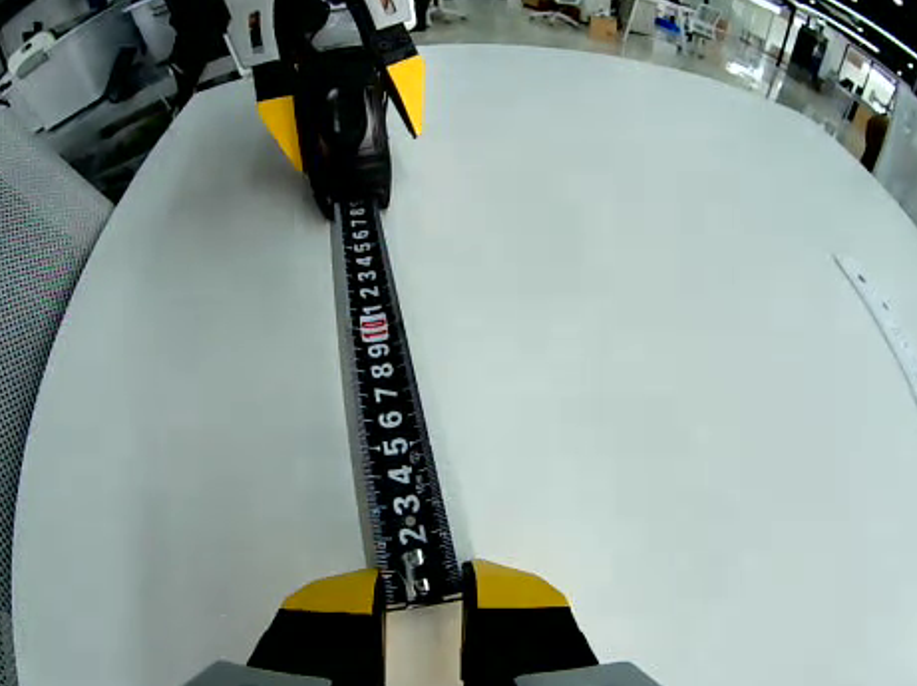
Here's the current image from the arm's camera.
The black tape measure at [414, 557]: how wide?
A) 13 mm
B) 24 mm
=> B
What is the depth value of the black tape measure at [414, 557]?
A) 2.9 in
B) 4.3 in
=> B
